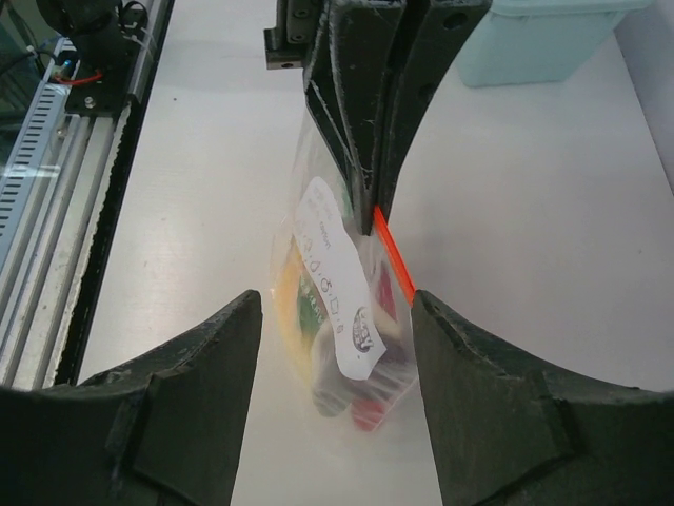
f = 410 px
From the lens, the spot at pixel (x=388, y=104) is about 0.164 m away.
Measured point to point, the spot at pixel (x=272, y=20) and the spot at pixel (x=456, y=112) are 0.316 m apart.
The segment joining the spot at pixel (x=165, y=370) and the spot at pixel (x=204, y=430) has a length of 0.017 m.
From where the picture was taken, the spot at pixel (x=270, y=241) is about 0.479 m away.
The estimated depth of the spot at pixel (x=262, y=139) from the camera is 0.537 m.
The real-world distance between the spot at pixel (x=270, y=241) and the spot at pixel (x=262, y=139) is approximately 0.148 m.
